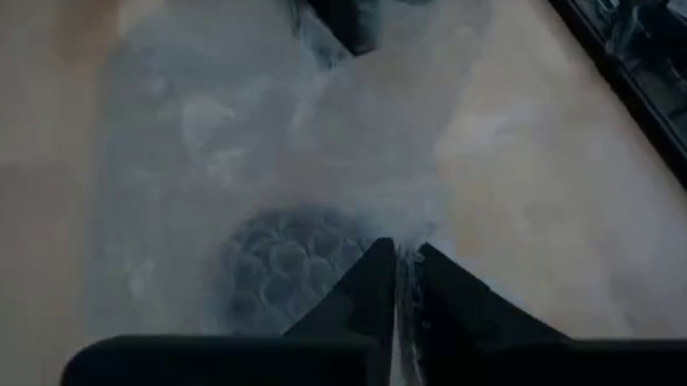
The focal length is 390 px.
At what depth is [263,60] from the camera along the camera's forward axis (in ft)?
1.18

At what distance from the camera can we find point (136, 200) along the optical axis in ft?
0.88

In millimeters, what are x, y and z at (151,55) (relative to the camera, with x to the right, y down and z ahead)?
(-161, -115, 334)

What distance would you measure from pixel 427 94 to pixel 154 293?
289 millimetres

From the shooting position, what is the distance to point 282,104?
0.34 m

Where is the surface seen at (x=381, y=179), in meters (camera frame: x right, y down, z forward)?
(0.032, -0.011, 0.322)

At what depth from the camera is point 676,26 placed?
1884 millimetres

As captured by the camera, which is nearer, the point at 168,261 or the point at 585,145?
the point at 168,261

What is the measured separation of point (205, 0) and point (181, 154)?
18.0cm

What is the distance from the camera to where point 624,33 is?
462 millimetres

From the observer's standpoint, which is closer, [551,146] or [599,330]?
[599,330]

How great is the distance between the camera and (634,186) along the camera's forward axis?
1.246 feet

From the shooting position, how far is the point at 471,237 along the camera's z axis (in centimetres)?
31.1

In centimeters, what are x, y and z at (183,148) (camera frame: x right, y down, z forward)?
(-11.8, -3.3, 29.7)

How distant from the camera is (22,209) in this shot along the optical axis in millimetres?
251

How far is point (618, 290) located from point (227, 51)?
1.286 ft

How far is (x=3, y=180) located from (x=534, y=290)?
376 millimetres

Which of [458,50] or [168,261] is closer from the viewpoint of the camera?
[168,261]

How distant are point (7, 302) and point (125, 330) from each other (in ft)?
0.21

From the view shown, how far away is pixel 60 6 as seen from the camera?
34.0 centimetres

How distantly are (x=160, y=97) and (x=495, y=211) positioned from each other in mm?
288
